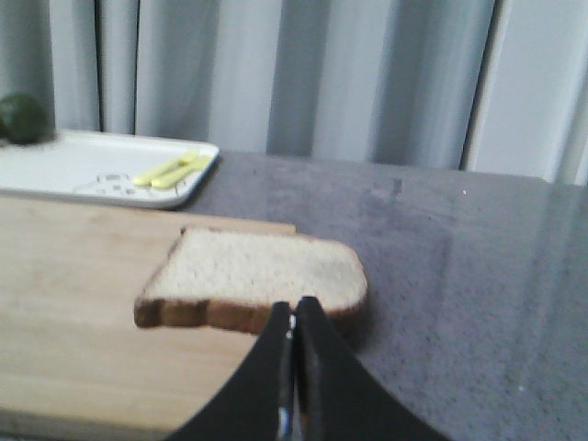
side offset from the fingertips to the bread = Left: 4.8 cm
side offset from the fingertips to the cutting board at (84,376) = Left: 10.4 cm
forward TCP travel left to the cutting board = 8.1 cm
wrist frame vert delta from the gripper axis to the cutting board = Down: 8.3 cm
